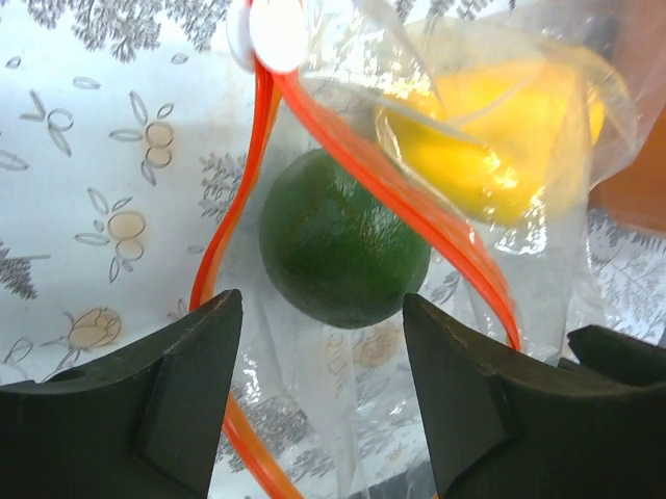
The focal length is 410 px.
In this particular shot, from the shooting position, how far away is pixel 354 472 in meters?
0.270

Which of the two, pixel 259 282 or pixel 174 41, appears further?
pixel 259 282

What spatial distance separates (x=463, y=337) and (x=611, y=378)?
8.9cm

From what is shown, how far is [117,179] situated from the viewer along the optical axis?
0.149 meters

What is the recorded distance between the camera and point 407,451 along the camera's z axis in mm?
294

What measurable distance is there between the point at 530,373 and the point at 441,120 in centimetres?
11.3

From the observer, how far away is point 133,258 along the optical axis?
0.526 feet

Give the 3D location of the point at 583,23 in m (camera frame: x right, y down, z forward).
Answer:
(0.162, -0.144, 0.253)

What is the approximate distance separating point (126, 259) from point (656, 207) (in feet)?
0.961

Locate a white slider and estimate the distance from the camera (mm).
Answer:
(276, 31), 90 mm

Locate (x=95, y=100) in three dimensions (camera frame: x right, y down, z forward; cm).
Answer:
(-7.9, -5.3, 13.9)

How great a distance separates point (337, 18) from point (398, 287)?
0.117 m

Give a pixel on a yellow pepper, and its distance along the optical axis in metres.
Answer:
(500, 146), 0.162 metres

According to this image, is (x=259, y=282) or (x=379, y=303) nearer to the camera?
(x=379, y=303)

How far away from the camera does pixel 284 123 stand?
175mm

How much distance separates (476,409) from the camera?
0.260 feet

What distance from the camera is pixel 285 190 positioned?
142 mm

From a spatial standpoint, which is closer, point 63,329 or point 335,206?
point 335,206

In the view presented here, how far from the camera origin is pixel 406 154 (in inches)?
6.51
